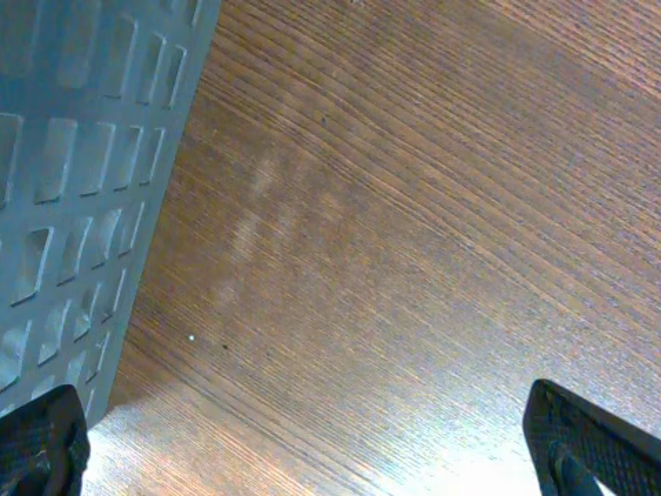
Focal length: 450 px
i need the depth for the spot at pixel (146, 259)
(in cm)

Roughly 25.8 cm.

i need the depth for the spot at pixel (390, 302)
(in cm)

Roughly 24.5 cm.

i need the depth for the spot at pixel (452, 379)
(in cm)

Roughly 24.9 cm.

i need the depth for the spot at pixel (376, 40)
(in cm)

Roughly 22.1 cm.

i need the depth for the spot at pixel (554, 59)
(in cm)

Roughly 21.3 cm.

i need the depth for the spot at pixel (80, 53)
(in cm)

Roughly 12.4 cm.

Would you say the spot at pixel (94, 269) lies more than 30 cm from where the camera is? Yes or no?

no

